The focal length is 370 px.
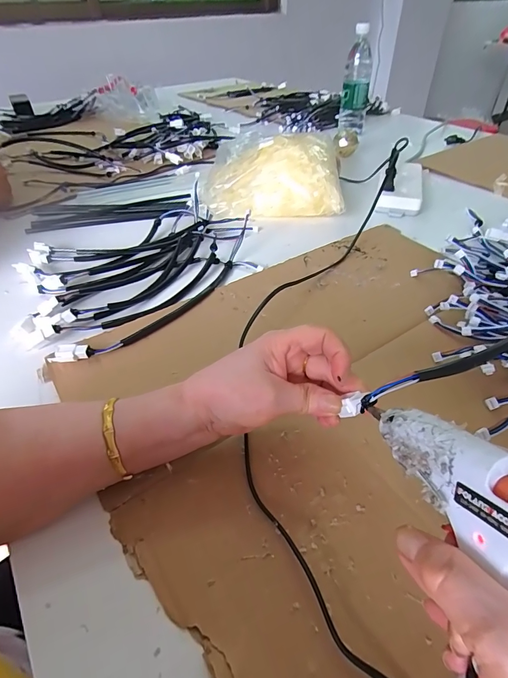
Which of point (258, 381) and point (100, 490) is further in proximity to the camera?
point (100, 490)

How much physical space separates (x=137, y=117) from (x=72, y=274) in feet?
3.13

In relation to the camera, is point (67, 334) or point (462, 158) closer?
point (67, 334)

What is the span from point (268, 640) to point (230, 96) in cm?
166.4

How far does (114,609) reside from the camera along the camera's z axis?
23.1cm

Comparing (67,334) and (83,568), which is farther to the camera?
(67,334)

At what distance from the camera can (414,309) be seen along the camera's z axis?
436mm

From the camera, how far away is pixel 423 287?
0.47m

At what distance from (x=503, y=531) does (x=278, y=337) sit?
0.16m

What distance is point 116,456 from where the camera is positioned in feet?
0.81

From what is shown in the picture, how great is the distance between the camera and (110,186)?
28.02 inches

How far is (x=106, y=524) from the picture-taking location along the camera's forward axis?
268 mm

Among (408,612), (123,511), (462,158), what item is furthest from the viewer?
(462,158)

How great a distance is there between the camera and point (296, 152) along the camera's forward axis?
62.4 cm

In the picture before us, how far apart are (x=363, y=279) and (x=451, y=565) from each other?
382mm

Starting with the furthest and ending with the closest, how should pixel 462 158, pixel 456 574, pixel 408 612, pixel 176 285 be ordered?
pixel 462 158 > pixel 176 285 > pixel 408 612 > pixel 456 574

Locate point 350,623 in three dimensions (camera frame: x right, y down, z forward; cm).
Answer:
(5.6, 16.6, 21.7)

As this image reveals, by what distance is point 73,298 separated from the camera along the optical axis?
456mm

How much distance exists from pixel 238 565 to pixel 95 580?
0.09m

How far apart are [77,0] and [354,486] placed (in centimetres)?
238.7

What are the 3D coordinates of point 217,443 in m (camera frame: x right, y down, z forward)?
(-0.031, 0.087, 0.310)

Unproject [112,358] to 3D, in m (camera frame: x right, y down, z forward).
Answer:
(-0.147, 0.020, 0.386)

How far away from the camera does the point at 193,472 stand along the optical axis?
0.29m
